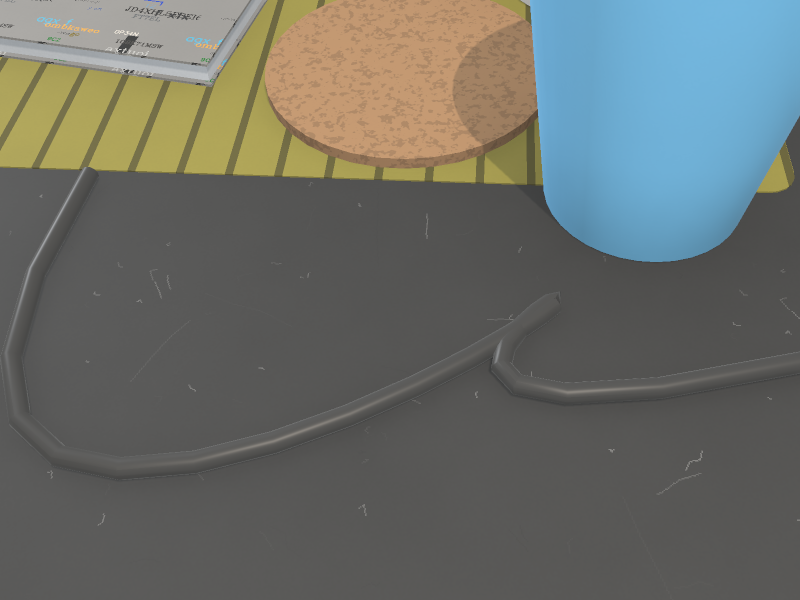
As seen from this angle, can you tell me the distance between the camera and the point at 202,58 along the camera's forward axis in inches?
12.81

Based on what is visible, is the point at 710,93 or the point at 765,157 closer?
the point at 710,93

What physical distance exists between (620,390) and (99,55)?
221 millimetres

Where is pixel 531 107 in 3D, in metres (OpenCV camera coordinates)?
(0.044, -0.064, 0.311)

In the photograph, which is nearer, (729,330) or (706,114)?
(706,114)

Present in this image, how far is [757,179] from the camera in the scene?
0.252 metres

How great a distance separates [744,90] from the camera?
0.699 ft

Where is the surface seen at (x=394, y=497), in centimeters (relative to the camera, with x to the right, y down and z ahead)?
(-0.1, 4.7, 22.3)

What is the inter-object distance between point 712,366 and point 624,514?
52 mm

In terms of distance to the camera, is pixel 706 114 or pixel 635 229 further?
pixel 635 229

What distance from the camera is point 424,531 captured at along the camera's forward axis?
21.7 centimetres

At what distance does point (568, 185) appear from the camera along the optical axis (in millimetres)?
262

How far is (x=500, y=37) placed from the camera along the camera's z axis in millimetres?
338

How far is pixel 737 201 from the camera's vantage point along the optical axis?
10.01 inches

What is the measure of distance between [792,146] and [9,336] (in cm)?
24.4

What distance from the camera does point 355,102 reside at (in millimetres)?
315

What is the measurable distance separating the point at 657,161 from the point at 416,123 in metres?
0.097

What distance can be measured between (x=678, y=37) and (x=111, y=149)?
189 millimetres

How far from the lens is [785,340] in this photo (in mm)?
250

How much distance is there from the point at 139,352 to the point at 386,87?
0.128m

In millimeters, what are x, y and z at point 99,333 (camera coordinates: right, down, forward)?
(-83, 9, 259)
